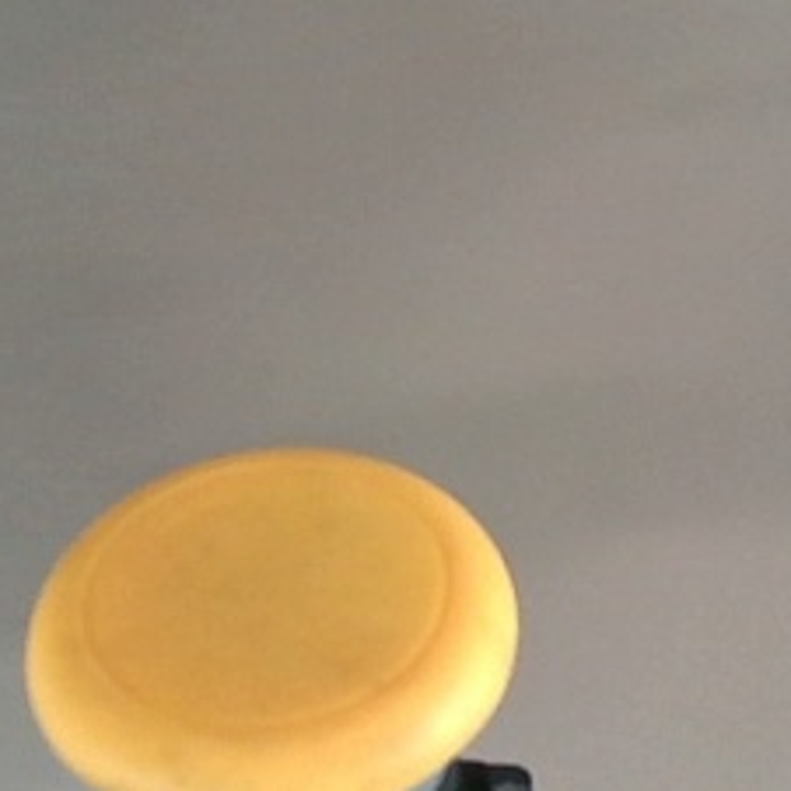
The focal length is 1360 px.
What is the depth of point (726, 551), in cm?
24.3
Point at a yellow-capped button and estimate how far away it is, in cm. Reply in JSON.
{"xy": [271, 642], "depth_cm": 10.3}
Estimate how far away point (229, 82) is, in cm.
19.5
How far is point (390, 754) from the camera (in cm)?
10.0
